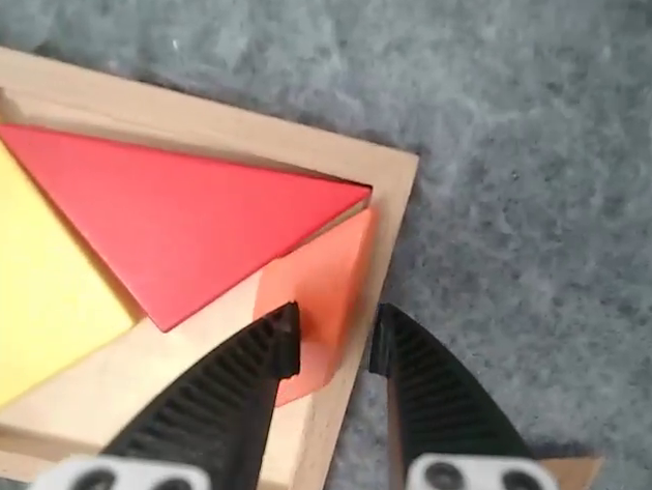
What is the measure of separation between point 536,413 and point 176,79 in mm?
145

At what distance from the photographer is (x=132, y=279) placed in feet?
0.421

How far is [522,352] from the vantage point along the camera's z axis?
144mm

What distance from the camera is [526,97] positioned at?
0.126 meters

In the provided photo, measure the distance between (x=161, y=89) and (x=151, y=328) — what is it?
0.068m

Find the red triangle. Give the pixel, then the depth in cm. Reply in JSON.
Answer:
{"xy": [172, 229], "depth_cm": 12.5}

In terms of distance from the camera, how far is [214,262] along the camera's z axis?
0.417 ft

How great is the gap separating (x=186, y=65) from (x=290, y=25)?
0.029m

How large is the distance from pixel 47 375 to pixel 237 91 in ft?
0.317

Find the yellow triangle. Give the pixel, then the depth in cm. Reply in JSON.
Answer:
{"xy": [42, 296], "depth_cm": 12.8}

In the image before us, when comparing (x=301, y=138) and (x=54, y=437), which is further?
(x=54, y=437)

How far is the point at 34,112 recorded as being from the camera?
12.2cm

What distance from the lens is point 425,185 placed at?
132 millimetres

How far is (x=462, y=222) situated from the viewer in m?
0.134

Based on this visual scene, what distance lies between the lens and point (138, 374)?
14.2cm

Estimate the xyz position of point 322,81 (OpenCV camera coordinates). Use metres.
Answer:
(-0.001, -0.044, 0.125)

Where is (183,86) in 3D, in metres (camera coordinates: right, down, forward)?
(-0.038, -0.042, 0.126)
